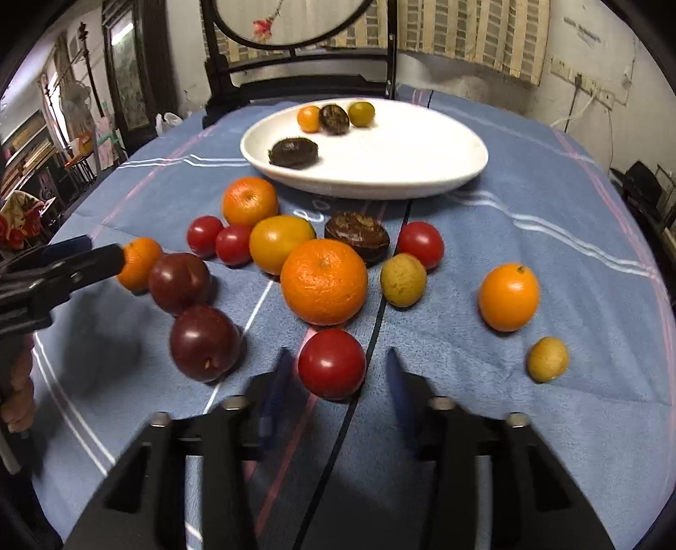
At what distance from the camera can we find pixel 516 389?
0.367 feet

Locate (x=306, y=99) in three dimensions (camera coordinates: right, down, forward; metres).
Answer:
(-0.061, -0.348, 0.388)

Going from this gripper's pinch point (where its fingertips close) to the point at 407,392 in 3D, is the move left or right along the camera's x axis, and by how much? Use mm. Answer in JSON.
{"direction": "right", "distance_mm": 24}

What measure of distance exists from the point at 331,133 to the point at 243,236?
0.642 ft

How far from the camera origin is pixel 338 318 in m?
0.13

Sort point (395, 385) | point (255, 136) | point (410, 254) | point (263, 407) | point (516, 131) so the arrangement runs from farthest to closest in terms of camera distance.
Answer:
point (516, 131) → point (255, 136) → point (410, 254) → point (395, 385) → point (263, 407)

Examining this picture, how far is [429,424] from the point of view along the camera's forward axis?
7.3 centimetres

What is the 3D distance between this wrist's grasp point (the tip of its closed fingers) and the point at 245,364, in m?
0.05

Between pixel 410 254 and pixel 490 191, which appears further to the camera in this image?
pixel 490 191

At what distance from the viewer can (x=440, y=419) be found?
0.238 feet

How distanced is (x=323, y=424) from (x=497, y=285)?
11.3 cm

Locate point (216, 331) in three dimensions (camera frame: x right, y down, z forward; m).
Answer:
(-0.057, 0.020, 0.111)

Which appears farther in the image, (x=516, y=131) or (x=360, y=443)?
(x=516, y=131)

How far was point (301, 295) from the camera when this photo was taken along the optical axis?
12.3 centimetres

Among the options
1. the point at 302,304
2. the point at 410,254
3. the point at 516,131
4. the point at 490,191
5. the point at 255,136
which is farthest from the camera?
the point at 516,131

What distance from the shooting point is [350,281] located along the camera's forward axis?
123 millimetres

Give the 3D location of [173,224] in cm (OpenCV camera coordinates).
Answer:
(-15.8, -6.0, 20.5)

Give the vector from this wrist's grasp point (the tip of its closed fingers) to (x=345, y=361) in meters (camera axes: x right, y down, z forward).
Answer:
(0.002, -0.006, -0.023)

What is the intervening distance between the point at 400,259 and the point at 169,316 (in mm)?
153

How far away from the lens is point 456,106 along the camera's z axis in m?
0.39

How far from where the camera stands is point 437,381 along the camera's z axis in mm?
120

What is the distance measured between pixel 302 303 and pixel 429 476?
105mm

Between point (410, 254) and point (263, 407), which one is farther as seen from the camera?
point (410, 254)

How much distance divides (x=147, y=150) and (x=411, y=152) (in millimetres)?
467

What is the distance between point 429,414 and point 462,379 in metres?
0.06

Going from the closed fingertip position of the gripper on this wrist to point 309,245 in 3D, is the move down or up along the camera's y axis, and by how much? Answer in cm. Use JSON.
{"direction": "up", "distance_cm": 5.8}

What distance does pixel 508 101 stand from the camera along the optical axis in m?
0.67
